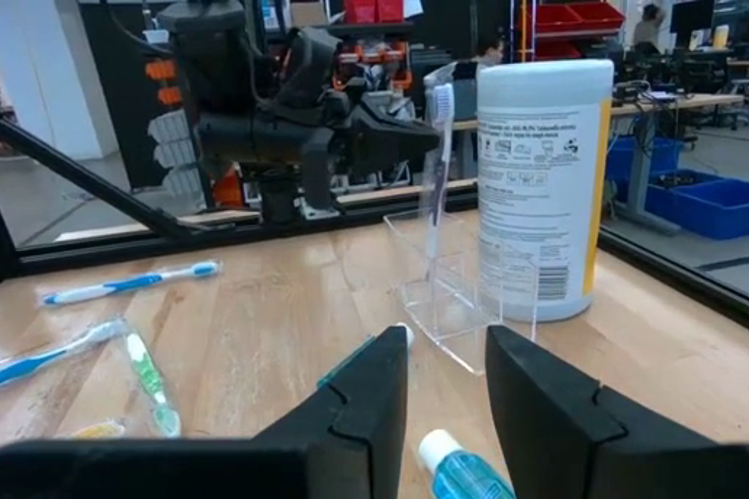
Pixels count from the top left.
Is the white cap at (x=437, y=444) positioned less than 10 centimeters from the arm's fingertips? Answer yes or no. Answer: no
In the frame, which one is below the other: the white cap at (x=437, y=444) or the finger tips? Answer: the white cap at (x=437, y=444)
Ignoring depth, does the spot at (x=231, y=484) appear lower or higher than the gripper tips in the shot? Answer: lower
